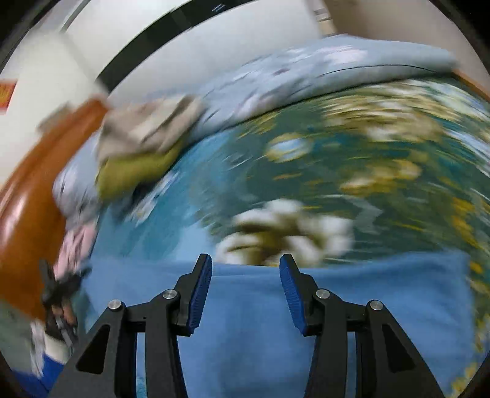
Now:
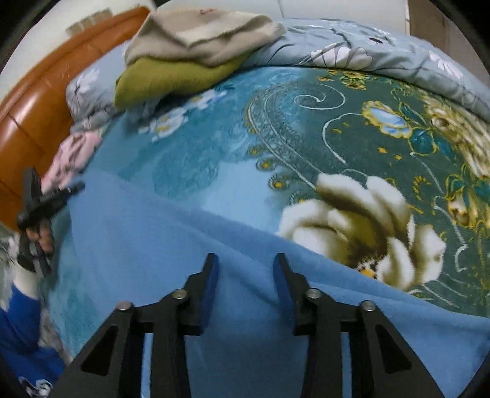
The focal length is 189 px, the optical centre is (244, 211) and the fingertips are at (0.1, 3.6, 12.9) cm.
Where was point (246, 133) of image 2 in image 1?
[193, 202]
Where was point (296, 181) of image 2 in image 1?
[225, 224]
